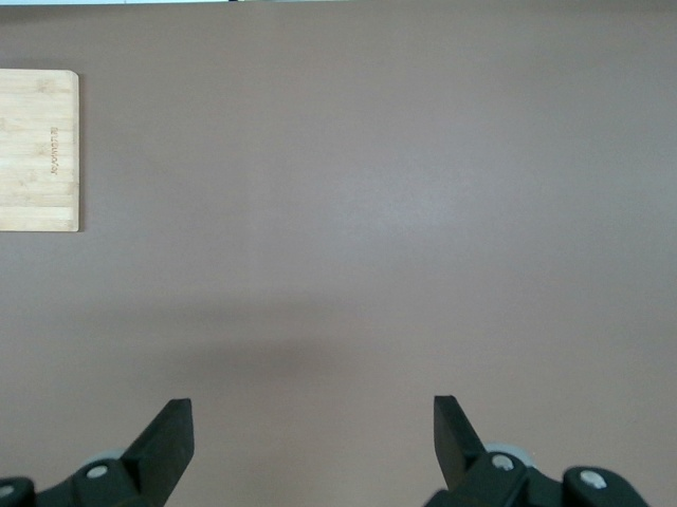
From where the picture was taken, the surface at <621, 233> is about 62.1 cm away.
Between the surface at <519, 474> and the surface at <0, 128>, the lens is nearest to the surface at <519, 474>.
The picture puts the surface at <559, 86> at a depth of 61.6 cm.
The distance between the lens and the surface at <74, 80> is 61.0 cm.
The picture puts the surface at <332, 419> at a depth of 63.1 cm.
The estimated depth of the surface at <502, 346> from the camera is 62.7 cm.
